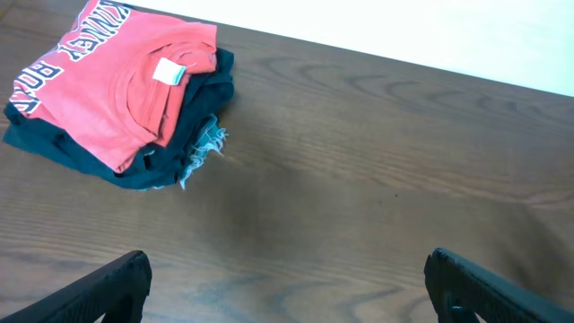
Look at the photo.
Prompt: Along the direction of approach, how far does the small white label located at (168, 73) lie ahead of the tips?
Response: 0.338 meters

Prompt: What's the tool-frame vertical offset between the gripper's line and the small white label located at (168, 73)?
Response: up: 0.007 meters

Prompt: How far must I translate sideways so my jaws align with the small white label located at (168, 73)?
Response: left: 0.166 meters

